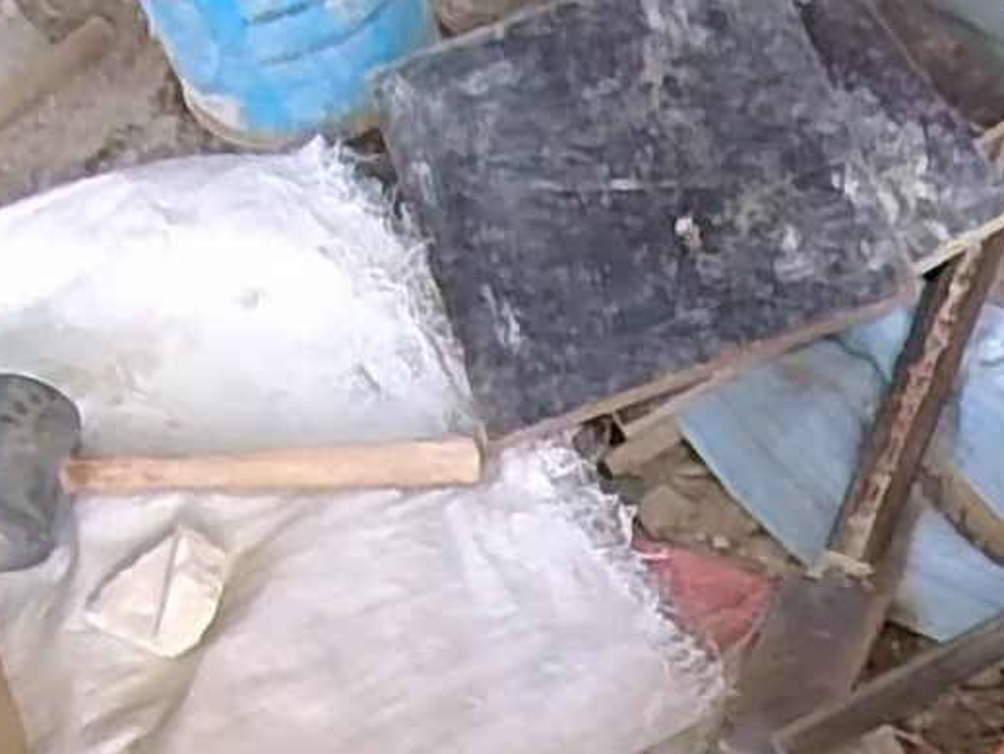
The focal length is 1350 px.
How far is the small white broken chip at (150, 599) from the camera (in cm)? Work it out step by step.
Opposite edges: (202, 532), (127, 643)
True size ~ 7.0 cm
Size in the image = sqrt((202 - 127)**2 + (643 - 532)**2) = 134 px
Distance from the camera = focal length * true size / size in the image = 1350 * 7.0 / 134 = 70.5 cm
